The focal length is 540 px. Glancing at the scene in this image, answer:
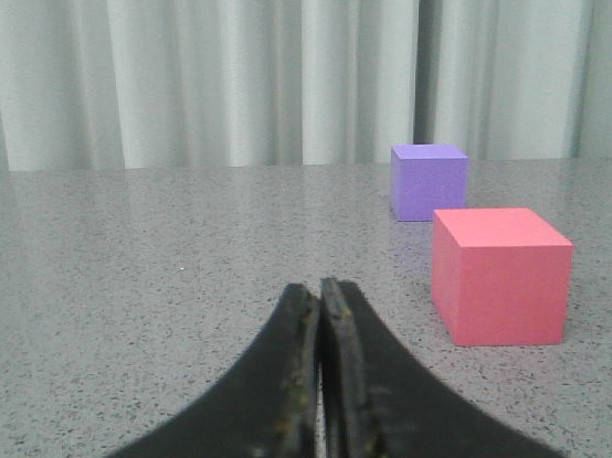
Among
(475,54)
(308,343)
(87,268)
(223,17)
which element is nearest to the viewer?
(308,343)

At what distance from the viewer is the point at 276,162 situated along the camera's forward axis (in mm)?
732

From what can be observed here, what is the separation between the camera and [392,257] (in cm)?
41.8

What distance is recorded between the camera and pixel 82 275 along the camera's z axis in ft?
1.327

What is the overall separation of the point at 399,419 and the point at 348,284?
5.2 centimetres

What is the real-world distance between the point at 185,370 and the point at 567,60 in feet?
2.061

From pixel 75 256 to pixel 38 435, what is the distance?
0.209 metres

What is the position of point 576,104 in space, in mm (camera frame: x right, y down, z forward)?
(363, -168, 717)

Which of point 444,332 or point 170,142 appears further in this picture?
point 170,142

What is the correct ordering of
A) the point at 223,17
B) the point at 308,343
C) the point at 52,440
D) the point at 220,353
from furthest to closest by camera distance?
the point at 223,17 > the point at 220,353 > the point at 52,440 > the point at 308,343

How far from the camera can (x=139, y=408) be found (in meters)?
0.265

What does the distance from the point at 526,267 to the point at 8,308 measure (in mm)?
319

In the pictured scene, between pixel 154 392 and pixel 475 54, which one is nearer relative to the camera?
pixel 154 392

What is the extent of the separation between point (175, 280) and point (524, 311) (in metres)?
0.232

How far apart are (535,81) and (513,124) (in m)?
0.063

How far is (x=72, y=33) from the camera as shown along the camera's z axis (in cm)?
66.5

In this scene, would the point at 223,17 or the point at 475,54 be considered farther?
the point at 475,54

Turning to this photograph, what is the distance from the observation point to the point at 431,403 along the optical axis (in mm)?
72

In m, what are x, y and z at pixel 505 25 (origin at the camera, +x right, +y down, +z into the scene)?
(0.261, -0.266, 0.693)

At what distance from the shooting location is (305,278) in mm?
390

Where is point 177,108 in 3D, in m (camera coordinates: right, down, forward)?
(-0.167, -0.156, 0.700)

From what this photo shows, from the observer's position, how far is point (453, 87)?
2.258 feet

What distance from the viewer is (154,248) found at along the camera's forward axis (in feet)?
1.471
